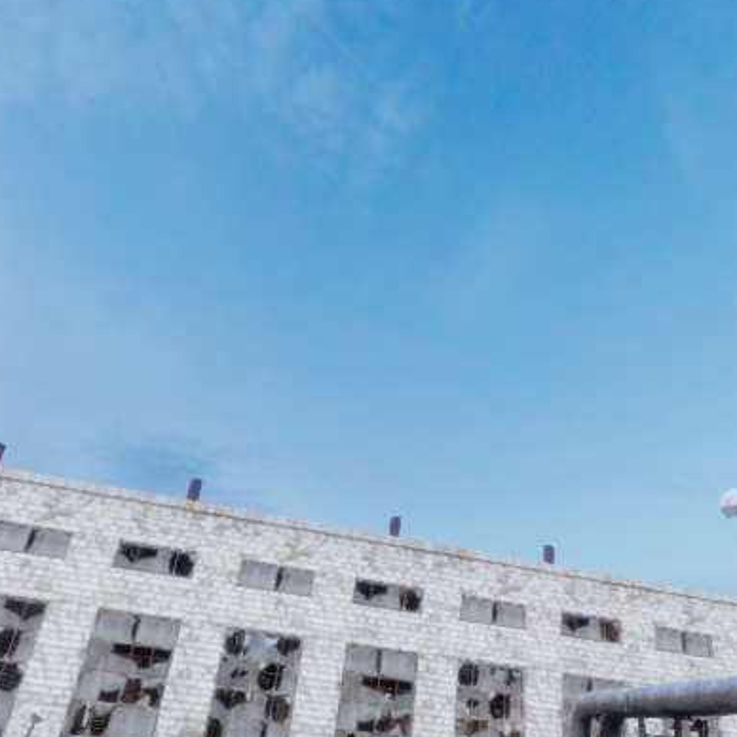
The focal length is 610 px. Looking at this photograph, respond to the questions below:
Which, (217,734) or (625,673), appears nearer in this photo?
(625,673)

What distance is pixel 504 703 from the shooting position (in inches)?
1477

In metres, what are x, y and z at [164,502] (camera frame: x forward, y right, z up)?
(23.27, -7.82, -5.46)

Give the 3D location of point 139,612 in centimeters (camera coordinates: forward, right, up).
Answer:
(2117, -822, -903)

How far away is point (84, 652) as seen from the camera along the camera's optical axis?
66.1ft

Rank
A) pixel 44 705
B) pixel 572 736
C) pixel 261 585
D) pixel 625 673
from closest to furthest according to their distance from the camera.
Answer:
pixel 572 736 → pixel 44 705 → pixel 625 673 → pixel 261 585

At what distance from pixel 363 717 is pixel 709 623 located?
16.3 m

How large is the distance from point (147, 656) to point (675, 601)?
29.9 meters

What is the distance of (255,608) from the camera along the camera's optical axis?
21984mm

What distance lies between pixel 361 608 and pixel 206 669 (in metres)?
6.09

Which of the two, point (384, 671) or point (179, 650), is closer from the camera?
point (179, 650)

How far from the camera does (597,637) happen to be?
34.4 metres

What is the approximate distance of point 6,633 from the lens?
88.5 feet

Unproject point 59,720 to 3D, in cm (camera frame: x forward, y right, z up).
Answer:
(1890, -1014, -1177)

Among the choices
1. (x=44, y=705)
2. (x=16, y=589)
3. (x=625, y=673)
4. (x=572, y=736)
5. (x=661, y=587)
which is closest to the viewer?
(x=572, y=736)

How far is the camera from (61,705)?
1915cm

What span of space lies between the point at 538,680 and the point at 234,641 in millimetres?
22292

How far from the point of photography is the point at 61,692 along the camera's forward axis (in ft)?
63.6

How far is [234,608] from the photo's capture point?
2184 centimetres

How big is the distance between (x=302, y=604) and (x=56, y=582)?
8773 mm

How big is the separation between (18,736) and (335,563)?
11.8 metres

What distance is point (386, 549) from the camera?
79.5ft
